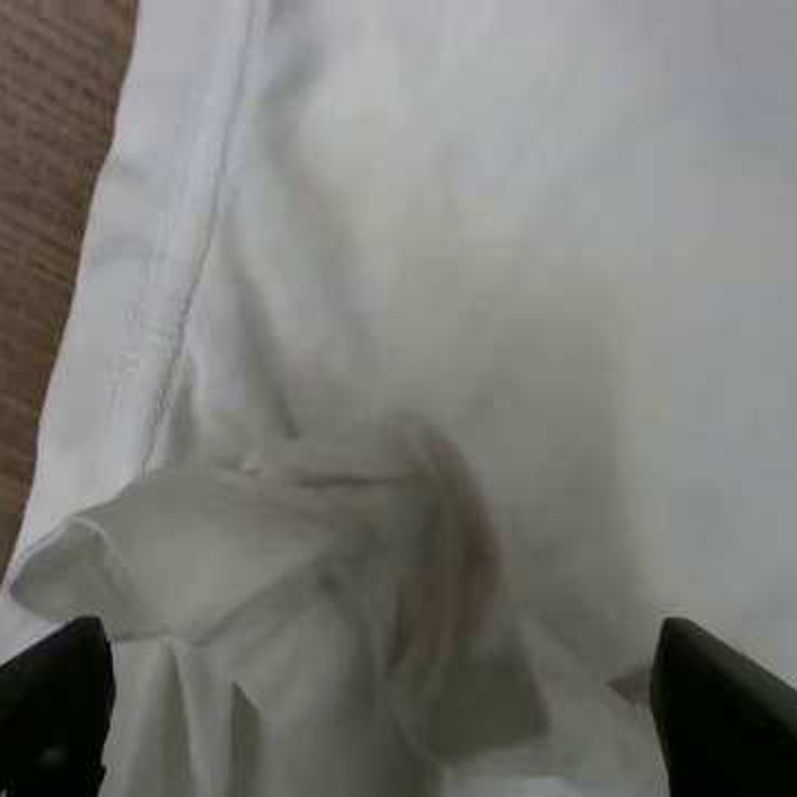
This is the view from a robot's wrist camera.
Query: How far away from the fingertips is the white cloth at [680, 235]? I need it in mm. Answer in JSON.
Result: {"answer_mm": 110}
